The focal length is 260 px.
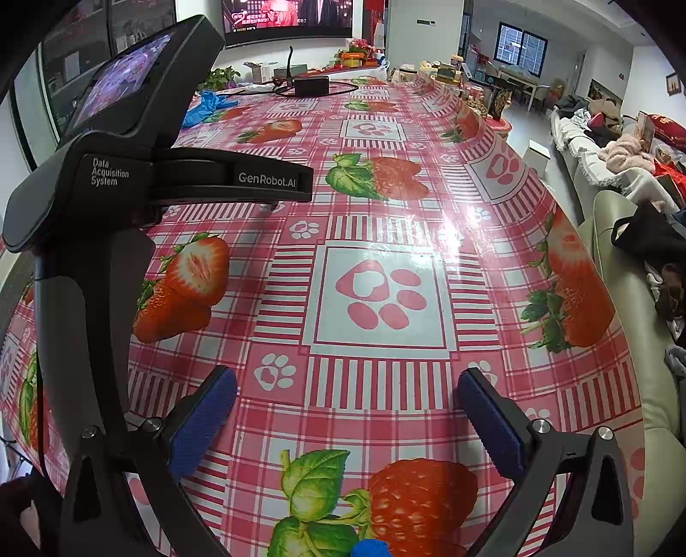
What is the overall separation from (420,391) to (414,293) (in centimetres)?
5.2

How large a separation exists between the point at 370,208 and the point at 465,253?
2.79 inches

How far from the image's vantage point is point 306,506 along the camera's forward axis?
0.076 metres

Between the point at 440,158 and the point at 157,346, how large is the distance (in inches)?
10.78

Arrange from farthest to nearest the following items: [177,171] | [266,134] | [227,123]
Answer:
[227,123] > [266,134] > [177,171]

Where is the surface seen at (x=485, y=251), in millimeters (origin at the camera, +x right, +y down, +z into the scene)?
(89, -27, 150)

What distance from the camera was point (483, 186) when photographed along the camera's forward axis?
18.8 centimetres

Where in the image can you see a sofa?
(622, 300)

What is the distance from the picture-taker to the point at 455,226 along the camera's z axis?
0.165 meters

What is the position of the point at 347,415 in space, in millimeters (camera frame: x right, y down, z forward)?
(0, 50, 100)

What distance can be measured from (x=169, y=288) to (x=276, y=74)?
257.1 cm

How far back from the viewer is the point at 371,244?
0.509ft

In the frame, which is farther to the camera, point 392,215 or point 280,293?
point 392,215

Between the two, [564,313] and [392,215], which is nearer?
[564,313]

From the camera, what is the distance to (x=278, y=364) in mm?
114

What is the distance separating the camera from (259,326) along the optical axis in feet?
0.409

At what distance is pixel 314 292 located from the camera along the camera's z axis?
0.447 feet

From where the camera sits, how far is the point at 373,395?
0.105 meters
